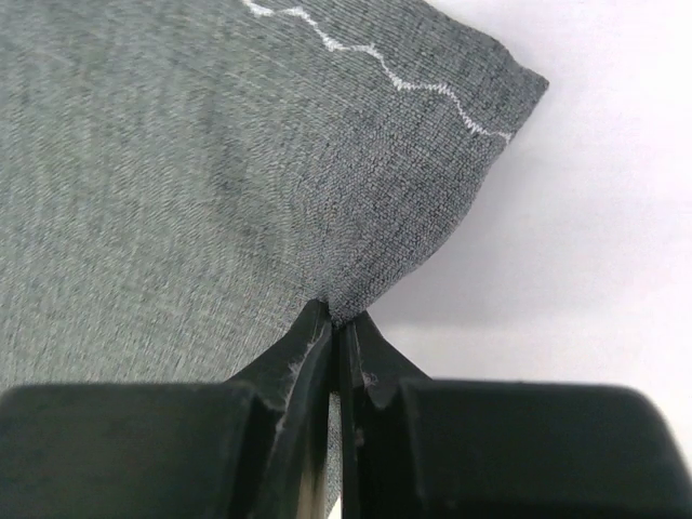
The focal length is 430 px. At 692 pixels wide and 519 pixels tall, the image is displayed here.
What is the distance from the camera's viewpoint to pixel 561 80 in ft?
0.44

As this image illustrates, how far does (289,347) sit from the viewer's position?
98mm

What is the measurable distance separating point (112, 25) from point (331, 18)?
6.7 cm

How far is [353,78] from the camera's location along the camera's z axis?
0.399 ft

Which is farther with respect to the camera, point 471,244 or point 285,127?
point 471,244

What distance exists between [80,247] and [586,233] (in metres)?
0.18

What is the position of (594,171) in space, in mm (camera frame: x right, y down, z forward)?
(84, -30, 143)

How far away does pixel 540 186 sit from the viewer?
0.14m

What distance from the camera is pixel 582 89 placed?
0.439 ft

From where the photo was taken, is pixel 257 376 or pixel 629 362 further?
pixel 629 362

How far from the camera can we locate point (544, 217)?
0.491ft

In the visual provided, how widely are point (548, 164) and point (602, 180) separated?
0.02m

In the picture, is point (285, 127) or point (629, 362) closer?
point (285, 127)

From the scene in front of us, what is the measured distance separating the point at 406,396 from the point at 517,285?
0.457 feet

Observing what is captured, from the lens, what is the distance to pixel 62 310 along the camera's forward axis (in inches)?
6.43

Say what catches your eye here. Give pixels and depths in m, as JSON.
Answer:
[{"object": "placemat", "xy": [205, 162], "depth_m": 0.139}]

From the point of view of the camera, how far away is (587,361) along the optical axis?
0.17m

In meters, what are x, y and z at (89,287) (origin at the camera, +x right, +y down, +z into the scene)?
(-0.097, 0.010, 0.160)
